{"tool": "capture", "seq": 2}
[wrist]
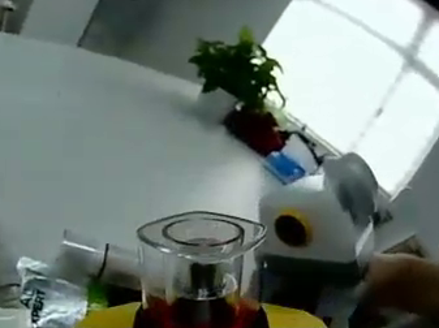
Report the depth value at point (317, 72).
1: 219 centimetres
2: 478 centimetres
1
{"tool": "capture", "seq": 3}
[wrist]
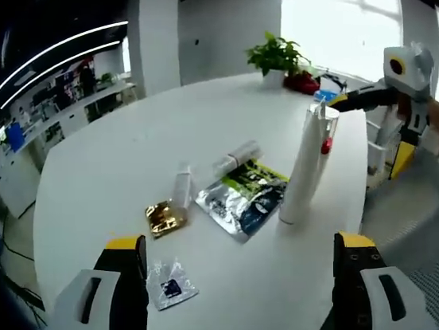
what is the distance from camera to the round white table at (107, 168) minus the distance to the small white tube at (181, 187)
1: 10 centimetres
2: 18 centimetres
1
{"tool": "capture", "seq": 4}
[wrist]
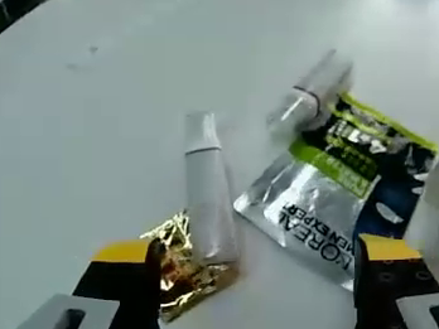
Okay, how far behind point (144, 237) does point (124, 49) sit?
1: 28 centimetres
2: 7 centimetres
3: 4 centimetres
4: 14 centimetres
4
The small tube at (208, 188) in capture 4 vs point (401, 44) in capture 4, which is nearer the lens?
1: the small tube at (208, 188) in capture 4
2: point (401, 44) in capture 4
1
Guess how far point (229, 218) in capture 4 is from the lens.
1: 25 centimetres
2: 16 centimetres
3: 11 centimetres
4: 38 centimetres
2
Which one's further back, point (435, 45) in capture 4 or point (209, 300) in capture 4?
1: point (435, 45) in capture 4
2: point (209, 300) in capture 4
1
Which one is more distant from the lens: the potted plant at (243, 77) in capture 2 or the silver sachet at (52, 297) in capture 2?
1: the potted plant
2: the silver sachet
1
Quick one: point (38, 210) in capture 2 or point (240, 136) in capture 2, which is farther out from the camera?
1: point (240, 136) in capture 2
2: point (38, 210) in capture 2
1
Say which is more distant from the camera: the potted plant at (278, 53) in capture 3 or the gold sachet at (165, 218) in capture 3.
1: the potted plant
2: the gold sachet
1
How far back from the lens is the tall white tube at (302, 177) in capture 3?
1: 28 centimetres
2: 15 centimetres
2
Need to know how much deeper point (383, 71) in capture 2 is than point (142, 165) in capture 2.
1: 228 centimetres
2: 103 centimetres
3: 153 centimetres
3
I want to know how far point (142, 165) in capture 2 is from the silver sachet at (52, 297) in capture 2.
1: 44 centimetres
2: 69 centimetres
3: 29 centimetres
3
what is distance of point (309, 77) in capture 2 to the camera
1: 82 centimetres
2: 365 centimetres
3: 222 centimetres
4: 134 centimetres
3
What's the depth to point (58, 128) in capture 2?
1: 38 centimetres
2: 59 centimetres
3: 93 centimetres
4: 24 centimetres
1
